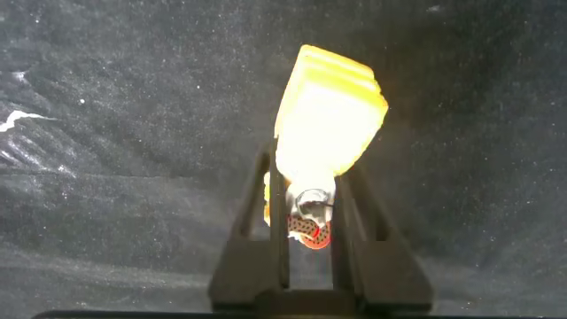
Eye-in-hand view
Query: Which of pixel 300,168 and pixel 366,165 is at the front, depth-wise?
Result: pixel 300,168
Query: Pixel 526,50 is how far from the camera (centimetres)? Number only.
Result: 9.9
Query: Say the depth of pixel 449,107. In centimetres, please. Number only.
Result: 11.5
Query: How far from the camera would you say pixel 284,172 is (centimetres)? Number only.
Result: 10.0
